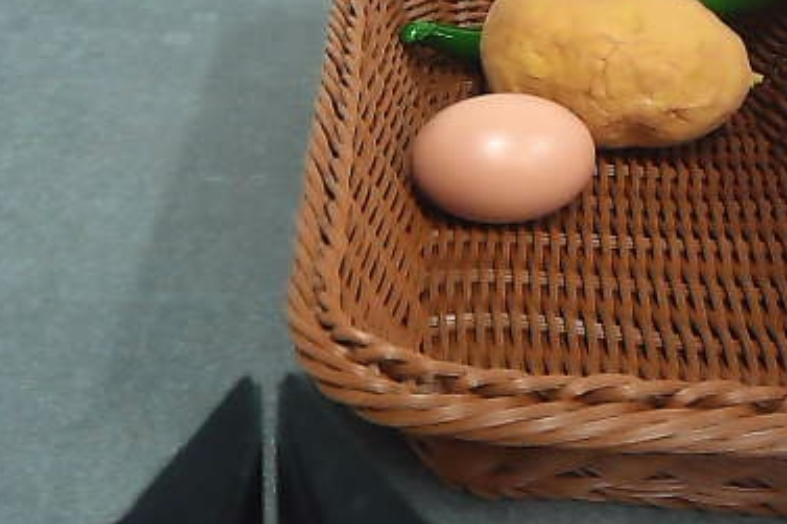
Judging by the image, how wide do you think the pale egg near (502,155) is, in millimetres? 59
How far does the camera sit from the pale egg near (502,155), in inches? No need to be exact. 12
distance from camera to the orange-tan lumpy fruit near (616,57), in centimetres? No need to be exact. 32
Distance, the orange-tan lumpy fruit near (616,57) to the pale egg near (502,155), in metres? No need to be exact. 0.06
